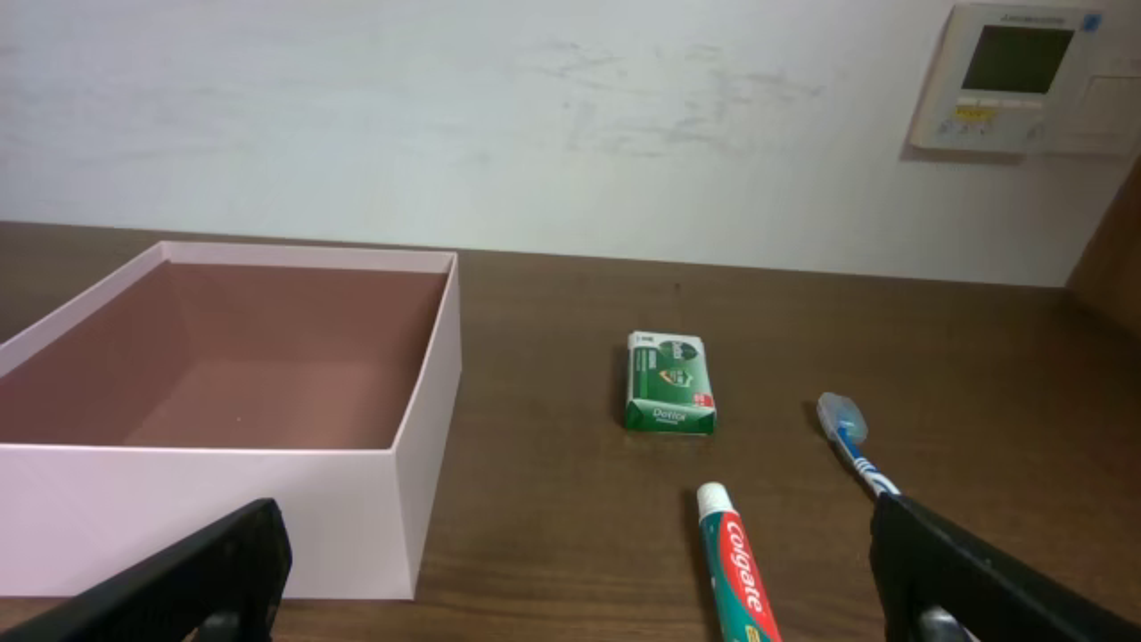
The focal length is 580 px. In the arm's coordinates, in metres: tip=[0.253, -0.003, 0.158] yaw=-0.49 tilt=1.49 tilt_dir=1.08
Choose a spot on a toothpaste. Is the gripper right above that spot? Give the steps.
Toothpaste: pixel (738, 589)
Where the gripper would land: below the image
Gap right in the image ≈ 0.086 m
Gap up in the image ≈ 0.102 m
Image right, in the arm's axes = (cos(yaw), sin(yaw)) = (cos(-0.49), sin(-0.49)) = (0.882, -0.471)
Image up, in the arm's axes = (-sin(yaw), cos(yaw)) = (0.471, 0.882)
Move = gap right × image right + gap up × image up = 0.086 × (0.882, -0.471) + 0.102 × (0.471, 0.882) = (0.124, 0.049) m
New position = tip + move = (0.253, -0.003) + (0.124, 0.049) = (0.377, 0.046) m
Length of the move = √(0.124² + 0.049²) = 0.133 m
Lined up (within 0.02 m)? 0.133 ≥ 0.02, so no
